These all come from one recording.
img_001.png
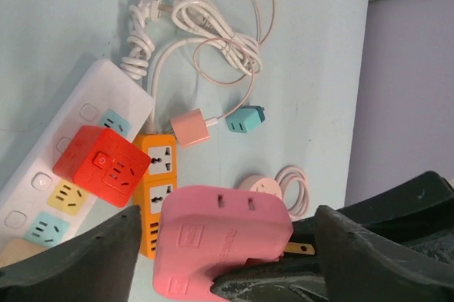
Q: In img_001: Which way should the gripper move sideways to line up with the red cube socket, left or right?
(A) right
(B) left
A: (B)
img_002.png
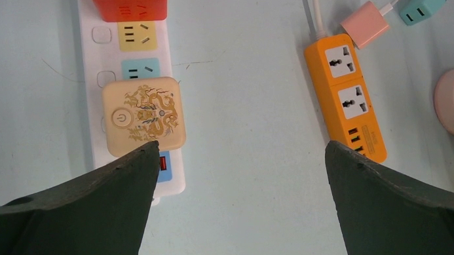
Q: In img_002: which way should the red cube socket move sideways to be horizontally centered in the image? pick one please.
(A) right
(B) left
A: (A)
